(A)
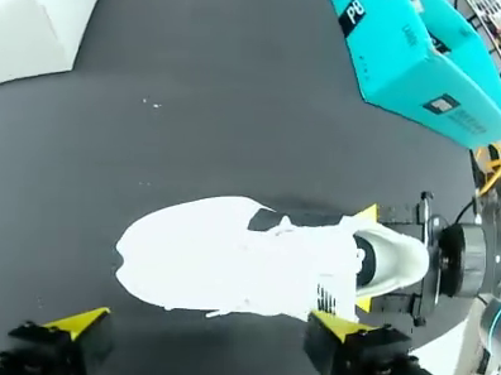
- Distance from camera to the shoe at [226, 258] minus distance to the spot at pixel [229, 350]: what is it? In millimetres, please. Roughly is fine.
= -48
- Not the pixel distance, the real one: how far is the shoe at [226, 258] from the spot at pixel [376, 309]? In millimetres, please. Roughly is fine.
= 183
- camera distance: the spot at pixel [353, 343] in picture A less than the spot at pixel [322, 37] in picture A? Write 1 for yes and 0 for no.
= 1
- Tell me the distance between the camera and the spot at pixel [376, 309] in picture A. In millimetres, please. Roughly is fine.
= 247
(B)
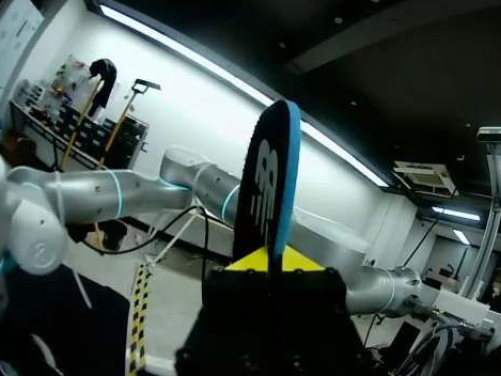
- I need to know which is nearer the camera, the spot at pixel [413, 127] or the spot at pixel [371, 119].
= spot at pixel [413, 127]
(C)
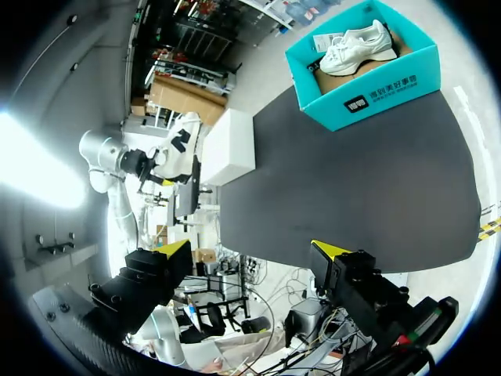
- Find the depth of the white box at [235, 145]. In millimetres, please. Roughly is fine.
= 726
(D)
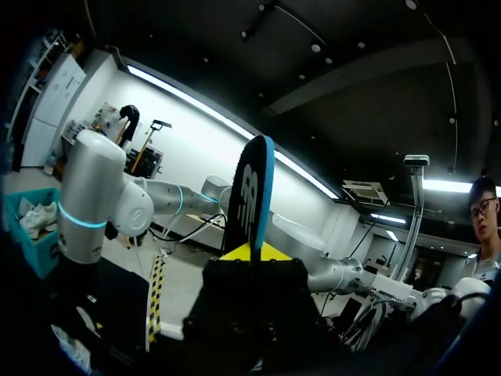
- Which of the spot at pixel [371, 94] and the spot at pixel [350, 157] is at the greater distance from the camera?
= spot at pixel [350, 157]
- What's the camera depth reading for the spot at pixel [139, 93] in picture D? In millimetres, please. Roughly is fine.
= 2417
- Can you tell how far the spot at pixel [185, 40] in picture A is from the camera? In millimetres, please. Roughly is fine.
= 304
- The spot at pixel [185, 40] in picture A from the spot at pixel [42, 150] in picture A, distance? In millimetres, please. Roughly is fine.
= 222
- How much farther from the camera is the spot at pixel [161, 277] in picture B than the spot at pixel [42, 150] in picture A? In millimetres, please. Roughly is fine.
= 1994
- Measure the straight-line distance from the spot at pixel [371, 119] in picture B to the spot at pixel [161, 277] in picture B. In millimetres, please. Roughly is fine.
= 3885
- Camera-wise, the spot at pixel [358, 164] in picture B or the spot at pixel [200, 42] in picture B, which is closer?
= spot at pixel [200, 42] in picture B
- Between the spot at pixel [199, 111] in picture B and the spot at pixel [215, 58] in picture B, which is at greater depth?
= spot at pixel [199, 111] in picture B
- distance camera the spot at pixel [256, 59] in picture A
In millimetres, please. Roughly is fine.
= 328
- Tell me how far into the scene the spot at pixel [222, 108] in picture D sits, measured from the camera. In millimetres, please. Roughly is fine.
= 2768
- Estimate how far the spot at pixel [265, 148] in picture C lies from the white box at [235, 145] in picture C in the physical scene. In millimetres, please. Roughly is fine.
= 137
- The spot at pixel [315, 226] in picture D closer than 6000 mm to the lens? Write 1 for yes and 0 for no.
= 1
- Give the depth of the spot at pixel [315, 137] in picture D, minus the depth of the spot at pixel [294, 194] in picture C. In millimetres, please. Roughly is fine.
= 2836
